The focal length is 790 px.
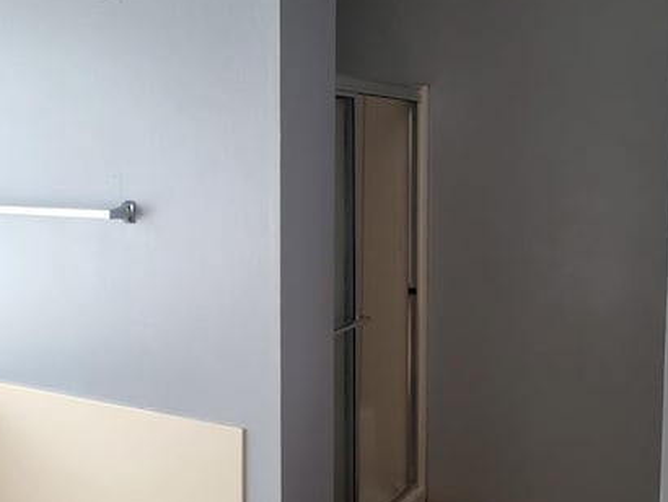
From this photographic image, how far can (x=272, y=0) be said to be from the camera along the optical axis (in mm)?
1731

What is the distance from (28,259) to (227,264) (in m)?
0.64

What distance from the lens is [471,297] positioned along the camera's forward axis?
2983 millimetres

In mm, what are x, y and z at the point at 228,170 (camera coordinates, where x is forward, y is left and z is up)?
(1817, 239, 184)

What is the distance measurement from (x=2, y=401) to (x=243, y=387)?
0.81 m

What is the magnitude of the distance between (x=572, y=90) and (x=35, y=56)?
173 cm

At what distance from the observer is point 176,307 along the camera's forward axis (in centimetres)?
192

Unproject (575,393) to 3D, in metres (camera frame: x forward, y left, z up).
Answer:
(2.83, -0.87, -0.51)

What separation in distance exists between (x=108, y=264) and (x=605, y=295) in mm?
1671

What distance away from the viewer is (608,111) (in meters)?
2.67

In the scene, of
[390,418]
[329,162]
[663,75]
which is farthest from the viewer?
[390,418]

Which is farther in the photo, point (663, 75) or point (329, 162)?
point (663, 75)

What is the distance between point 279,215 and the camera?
1.78 m

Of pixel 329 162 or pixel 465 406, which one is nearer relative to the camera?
pixel 329 162

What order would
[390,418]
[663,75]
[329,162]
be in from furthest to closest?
[390,418] → [663,75] → [329,162]

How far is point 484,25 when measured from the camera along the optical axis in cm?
286

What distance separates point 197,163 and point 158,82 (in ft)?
0.74

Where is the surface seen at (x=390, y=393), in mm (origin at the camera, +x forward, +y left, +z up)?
(3007, -213, -536)

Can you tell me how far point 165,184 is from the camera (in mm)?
1909

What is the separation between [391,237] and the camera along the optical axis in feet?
9.67

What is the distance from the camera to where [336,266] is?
8.47 feet

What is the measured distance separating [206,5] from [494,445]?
1.98 m

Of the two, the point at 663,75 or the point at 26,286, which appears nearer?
the point at 26,286
